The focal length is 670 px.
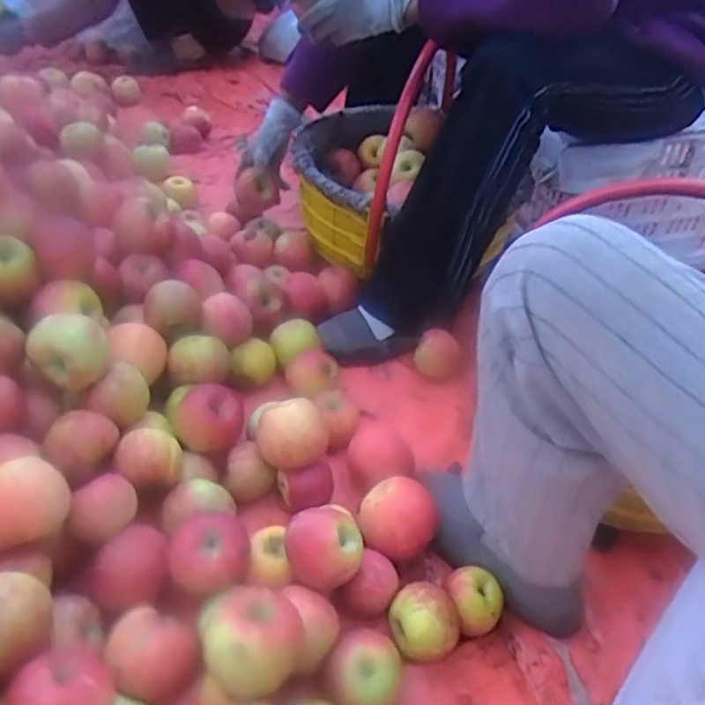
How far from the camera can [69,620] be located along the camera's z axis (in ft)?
2.013

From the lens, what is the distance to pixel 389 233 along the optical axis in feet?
3.319

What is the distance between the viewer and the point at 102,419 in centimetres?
72.2

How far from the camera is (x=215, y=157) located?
4.959 feet

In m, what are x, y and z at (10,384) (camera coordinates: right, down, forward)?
(-0.364, 0.034, 0.711)

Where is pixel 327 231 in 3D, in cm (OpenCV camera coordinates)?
(-4.1, -20.0, 110.4)

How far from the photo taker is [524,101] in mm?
816

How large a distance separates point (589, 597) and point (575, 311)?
46.0 cm

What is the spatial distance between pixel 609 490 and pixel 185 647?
0.399m

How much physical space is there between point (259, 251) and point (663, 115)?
65.6 centimetres

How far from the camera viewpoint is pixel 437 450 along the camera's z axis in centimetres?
87.0

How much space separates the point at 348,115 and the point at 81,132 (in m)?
0.457

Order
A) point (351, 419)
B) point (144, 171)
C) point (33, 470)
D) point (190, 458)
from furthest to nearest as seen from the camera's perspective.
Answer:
point (144, 171) → point (351, 419) → point (190, 458) → point (33, 470)

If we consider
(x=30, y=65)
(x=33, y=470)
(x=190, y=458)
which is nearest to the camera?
(x=33, y=470)

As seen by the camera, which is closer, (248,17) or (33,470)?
(33,470)

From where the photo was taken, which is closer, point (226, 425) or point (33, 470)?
point (33, 470)

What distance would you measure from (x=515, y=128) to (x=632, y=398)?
1.786 feet

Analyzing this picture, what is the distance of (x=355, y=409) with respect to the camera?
0.917 metres

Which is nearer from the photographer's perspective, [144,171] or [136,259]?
[136,259]

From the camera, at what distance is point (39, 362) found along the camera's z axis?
0.704 m

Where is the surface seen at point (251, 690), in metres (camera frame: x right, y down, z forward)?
(-0.083, 0.277, 0.549)

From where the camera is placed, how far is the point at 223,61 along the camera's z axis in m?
2.025

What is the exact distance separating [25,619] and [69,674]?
55 millimetres
